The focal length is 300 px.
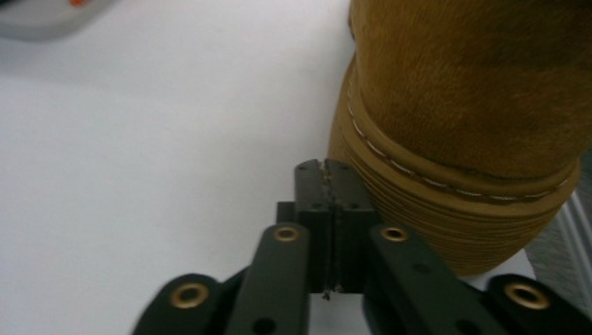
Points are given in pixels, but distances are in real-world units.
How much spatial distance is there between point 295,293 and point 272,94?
0.153 metres

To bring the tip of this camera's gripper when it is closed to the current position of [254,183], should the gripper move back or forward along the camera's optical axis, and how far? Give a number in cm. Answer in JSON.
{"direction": "forward", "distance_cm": 3.7}

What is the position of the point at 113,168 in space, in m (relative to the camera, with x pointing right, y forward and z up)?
(-0.091, 0.152, -0.001)

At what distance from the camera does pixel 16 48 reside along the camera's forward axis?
0.213 meters

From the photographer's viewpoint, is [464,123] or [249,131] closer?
[464,123]

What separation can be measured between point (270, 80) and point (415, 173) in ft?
0.452

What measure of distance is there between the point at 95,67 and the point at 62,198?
104mm

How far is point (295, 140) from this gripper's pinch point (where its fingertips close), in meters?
0.059

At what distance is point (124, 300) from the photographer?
0.379 feet

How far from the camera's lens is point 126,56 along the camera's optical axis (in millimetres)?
209

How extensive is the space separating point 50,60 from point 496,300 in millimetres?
271

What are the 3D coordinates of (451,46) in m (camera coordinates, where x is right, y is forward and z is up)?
(0.039, 0.075, 0.030)

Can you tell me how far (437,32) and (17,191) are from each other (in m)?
0.186

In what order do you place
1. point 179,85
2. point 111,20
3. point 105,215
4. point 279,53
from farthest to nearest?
point 111,20
point 279,53
point 179,85
point 105,215

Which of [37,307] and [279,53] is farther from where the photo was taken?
[279,53]

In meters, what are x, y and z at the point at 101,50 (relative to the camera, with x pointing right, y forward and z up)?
(-0.137, 0.213, 0.082)

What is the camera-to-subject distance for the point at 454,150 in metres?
0.088

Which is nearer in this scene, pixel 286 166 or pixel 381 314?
pixel 381 314

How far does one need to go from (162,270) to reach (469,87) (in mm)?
125

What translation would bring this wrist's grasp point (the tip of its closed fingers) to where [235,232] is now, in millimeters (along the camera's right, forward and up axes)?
(-35, 21, -22)

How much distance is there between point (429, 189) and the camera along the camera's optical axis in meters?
0.081

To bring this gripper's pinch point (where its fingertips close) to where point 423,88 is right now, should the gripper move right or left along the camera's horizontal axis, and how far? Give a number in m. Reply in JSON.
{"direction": "right", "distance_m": 0.027}

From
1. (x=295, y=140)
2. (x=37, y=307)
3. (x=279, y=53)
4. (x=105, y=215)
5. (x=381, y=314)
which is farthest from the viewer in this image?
(x=279, y=53)

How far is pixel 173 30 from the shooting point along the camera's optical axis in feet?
0.758

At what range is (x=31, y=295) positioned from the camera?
0.116 m

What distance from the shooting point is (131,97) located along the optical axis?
18.4 centimetres

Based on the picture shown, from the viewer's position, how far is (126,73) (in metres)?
0.198
